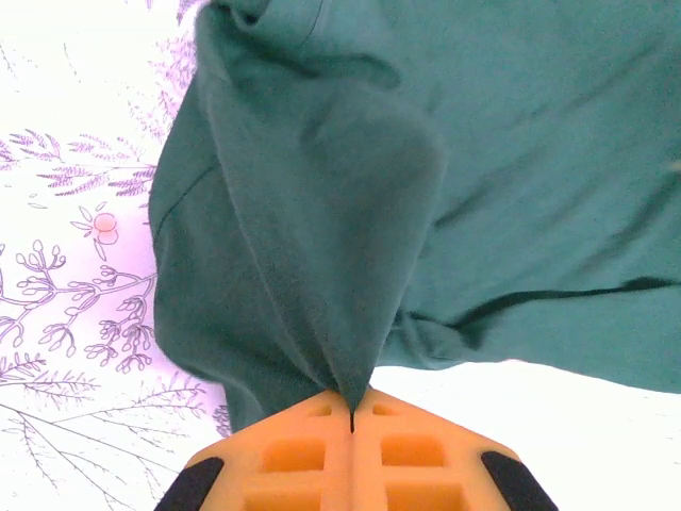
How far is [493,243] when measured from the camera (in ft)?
0.87

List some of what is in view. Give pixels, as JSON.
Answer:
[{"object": "dark green cloth", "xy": [319, 234]}]

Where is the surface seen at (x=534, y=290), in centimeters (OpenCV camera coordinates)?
(12.2, 2.2, 26.4)

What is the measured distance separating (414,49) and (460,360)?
0.20 meters

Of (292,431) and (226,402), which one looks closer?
(292,431)

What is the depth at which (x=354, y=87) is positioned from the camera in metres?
0.26

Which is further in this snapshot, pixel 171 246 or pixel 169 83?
pixel 169 83

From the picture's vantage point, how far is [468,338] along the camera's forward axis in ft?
0.77

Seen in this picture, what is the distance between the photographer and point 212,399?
210 mm

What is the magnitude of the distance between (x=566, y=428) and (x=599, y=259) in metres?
0.11

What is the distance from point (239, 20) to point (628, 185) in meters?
0.29

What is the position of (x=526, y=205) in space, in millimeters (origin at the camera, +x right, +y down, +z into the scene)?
(122, -34, 278)

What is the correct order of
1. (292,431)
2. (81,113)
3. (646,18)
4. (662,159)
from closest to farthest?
(292,431) → (81,113) → (662,159) → (646,18)

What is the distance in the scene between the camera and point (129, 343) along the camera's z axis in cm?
20.7

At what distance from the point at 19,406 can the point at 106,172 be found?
121mm

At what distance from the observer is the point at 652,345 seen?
270mm

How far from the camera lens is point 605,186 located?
29.7cm

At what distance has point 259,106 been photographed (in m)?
0.23
